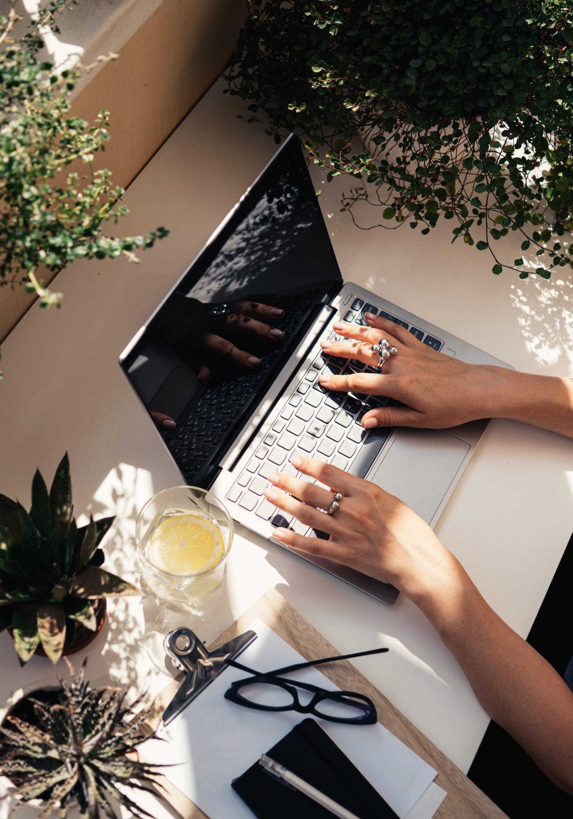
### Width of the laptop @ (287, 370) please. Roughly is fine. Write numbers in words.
twenty-seven centimetres

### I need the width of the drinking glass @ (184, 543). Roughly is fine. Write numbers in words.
nine centimetres

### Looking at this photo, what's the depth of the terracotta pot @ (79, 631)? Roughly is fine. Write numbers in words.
seventy-three centimetres

